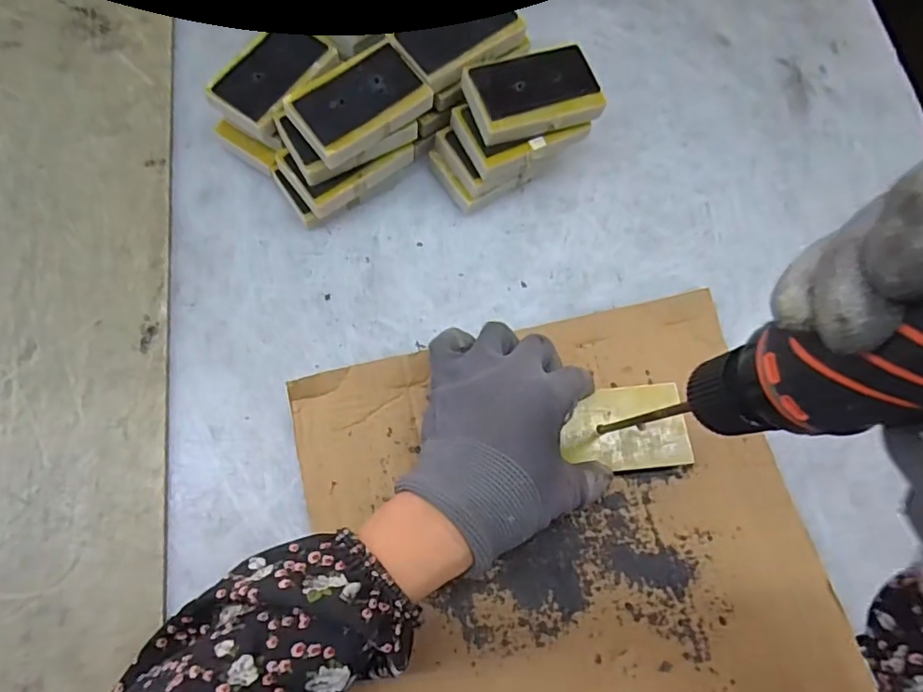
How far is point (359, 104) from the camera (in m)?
0.343
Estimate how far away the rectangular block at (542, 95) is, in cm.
36.0
